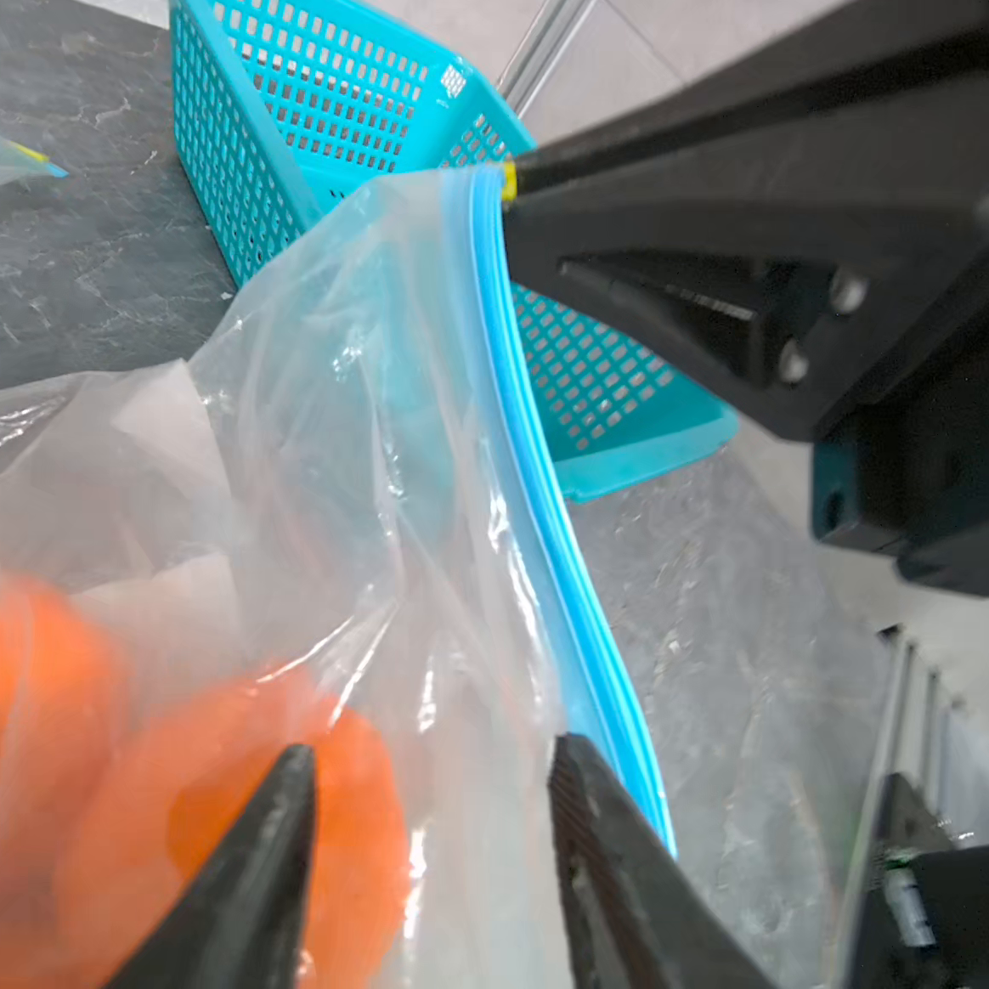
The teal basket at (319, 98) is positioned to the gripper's left.
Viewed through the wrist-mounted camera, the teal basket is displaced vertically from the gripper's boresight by 11.7 centimeters up.
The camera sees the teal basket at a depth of 40.5 centimeters.
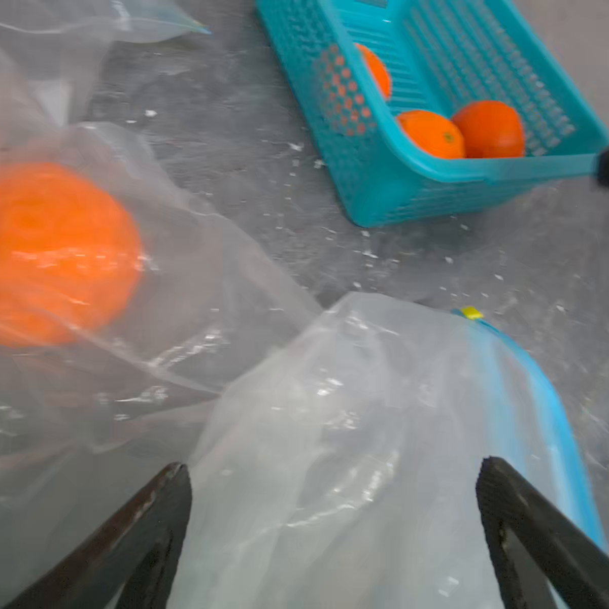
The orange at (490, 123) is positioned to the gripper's right.
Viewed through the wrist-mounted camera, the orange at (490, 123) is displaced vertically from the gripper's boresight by 7.5 centimeters up.
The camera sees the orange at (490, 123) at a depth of 30.4 centimeters.
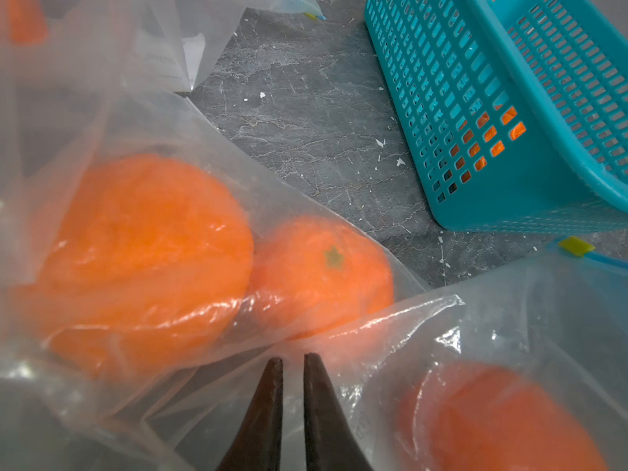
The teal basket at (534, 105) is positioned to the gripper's right.
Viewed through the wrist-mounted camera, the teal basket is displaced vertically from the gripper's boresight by 7.9 centimeters up.
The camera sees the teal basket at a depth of 12.5 centimeters.
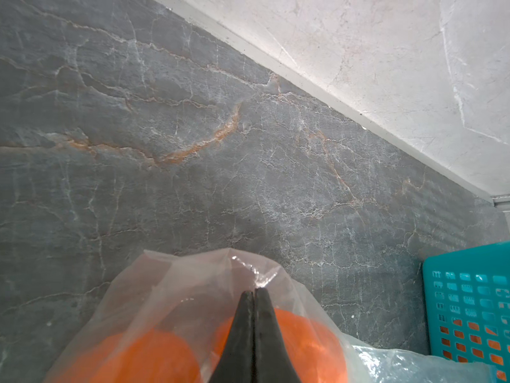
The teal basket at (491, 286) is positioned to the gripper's right.
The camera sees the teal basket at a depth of 20.8 centimeters.
